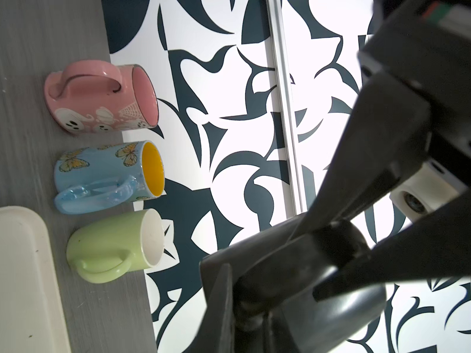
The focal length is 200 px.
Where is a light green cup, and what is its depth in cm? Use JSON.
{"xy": [118, 245], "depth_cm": 26.2}
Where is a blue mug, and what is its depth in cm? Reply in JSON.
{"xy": [106, 175], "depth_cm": 26.2}
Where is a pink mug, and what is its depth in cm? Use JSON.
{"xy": [100, 97], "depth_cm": 26.6}
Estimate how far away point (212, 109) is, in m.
0.51
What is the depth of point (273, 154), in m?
0.54
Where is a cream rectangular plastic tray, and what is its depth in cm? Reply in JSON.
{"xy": [26, 316], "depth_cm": 20.6}
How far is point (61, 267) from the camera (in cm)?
25.9
